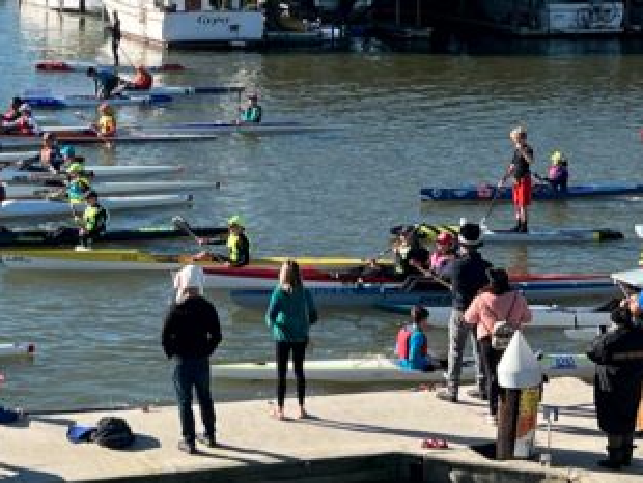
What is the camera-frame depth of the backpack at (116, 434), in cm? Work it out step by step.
Opposite edges: (91, 436), (135, 436)
True span across the view ≈ 36.6 cm
Span in the image = 135 - 91 = 44 px
Focal length ≈ 1880 px
Distance = focal length · true span / span in the image = 1880 · 36.6 / 44 = 1563.8 cm
